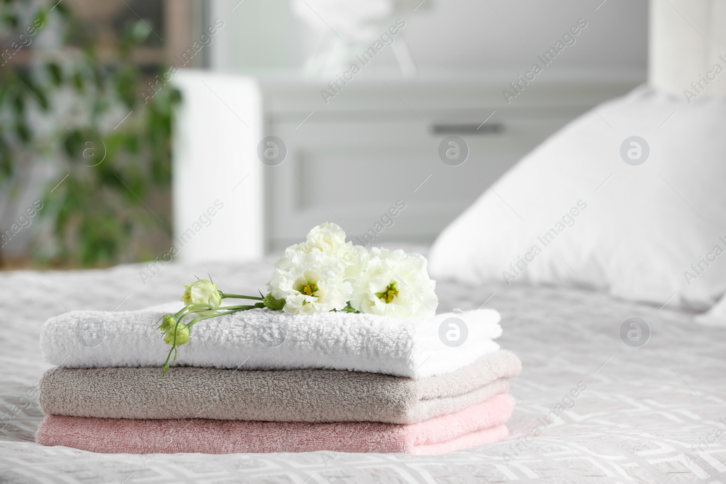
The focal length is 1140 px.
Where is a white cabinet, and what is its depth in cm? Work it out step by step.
Pixel: (402, 148)
Edge pixels: (266, 180), (635, 84)
Span in the image = √((635 - 266)² + (180 - 84)²) = 381 px
Actual span ≈ 81.4 cm
Distance = focal length × actual span / span in the image = 1140 × 81.4 / 381 = 243.6 cm
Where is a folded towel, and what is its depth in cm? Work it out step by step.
Pixel: (271, 393)
Edge pixels: (42, 393), (507, 389)
Span in the image = √((507 - 42)² + (393 - 389)²) = 465 px
Actual span ≈ 32.8 cm
Distance = focal length × actual span / span in the image = 1140 × 32.8 / 465 = 80.4 cm
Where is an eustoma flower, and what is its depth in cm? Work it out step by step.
Pixel: (318, 286)
Edge pixels: (161, 319), (424, 268)
Span in the image = √((424 - 161)² + (319 - 268)²) = 268 px
Actual span ≈ 19.8 cm
Distance = focal length × actual span / span in the image = 1140 × 19.8 / 268 = 84.2 cm
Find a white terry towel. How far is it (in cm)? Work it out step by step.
Pixel: (273, 340)
Edge pixels: (41, 340), (498, 348)
Span in the image = √((498 - 41)² + (348 - 340)²) = 457 px
Actual span ≈ 32.6 cm
Distance = focal length × actual span / span in the image = 1140 × 32.6 / 457 = 81.3 cm
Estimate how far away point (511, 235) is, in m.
1.597
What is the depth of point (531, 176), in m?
1.678
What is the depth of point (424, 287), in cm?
85.4
